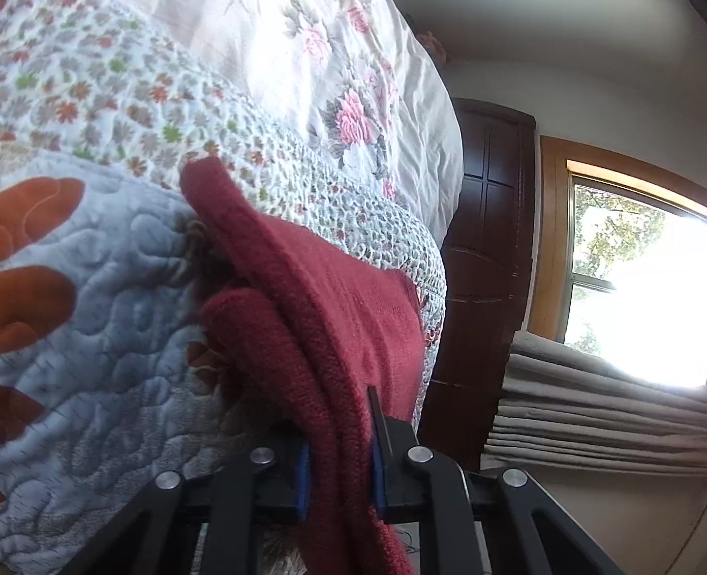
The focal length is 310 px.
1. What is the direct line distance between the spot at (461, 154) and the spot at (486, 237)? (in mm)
367 mm.
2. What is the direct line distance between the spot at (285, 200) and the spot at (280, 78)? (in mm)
308 mm.
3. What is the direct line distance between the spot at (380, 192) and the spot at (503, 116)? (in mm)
1104 mm.
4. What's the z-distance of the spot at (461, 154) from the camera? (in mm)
1075 mm.
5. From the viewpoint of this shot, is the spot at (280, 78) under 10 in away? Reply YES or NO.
NO.
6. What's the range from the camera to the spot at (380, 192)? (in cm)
69 cm.
